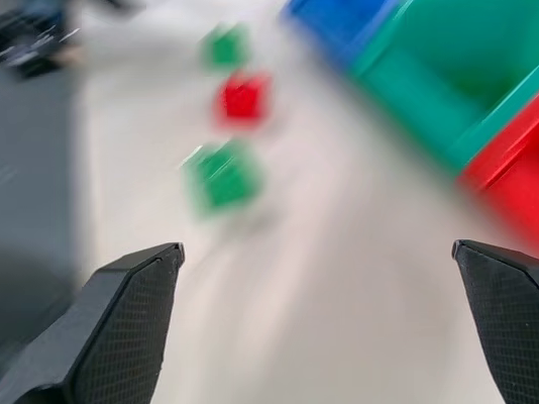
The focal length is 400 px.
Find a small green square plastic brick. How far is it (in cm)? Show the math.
Location: (225, 51)
Edge pixels: (225, 29), (225, 68)
Apparent size = 68 - 29 = 39 px
Physical size: about 3.4 cm
Depth = focal length * physical size / apparent size = 400 * 3.4 / 39 = 34.9 cm
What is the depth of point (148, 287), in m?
0.08
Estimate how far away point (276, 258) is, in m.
0.21
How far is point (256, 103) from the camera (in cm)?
28.2
